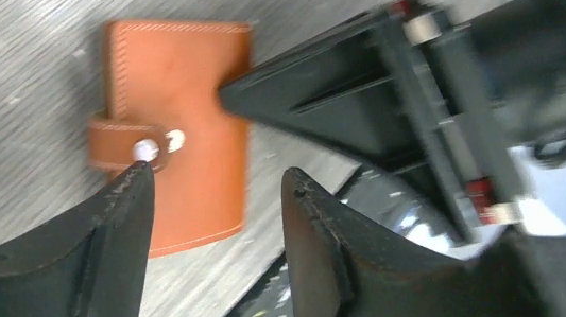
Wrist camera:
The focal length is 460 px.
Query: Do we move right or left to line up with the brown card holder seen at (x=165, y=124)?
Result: left
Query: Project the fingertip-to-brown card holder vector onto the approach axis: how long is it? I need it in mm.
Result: 43
